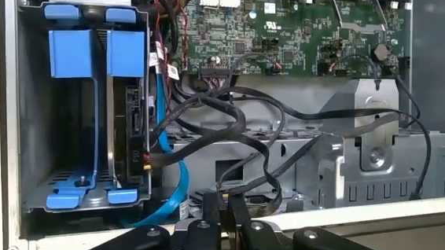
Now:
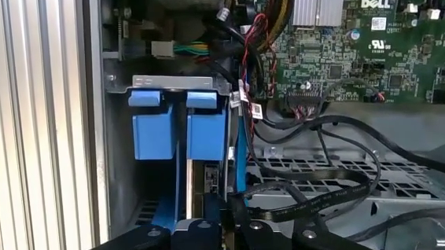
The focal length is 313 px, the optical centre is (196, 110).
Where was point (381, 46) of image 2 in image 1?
[274, 27]
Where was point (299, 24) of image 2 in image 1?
[205, 4]
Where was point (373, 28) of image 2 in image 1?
[265, 12]
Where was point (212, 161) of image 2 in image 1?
[133, 79]
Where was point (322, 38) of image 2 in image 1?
[226, 18]
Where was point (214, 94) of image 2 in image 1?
[133, 11]
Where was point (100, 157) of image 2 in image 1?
[11, 69]
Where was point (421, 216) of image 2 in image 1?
[319, 139]
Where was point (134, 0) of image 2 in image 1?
out of view
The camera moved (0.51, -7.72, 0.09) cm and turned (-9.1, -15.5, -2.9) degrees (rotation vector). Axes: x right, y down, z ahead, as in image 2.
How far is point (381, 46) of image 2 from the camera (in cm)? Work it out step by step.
In image 1: (274, 27)
Lens distortion: small
Corrected for the turn = (274, 27) rotated by (9.1, 15.5, 2.9) degrees = (388, -36)
Shift in y = -36 - 46 = -82 px
Pixels from centre = -36 - 110 = -146 px
Depth = (focal length × move down - pixels from centre × move ahead) / shift = (313 × (-7.72) - (-146) × 0.09) / (-82) = (-2416.36 - (-13.14)) / (-82) = -2403.22 / (-82) = 29.3 cm
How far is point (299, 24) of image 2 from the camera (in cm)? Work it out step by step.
In image 1: (205, 4)
Lens distortion: small
Corrected for the turn = (205, 4) rotated by (9.1, 15.5, 2.9) degrees = (304, -60)
Shift in y = -60 - 24 = -84 px
Pixels from centre = -60 - 110 = -170 px
Depth = (focal length × move down - pixels from centre × move ahead) / shift = (313 × (-7.72) - (-170) × 0.09) / (-84) = (-2416.36 - (-15.3)) / (-84) = -2401.06 / (-84) = 28.6 cm
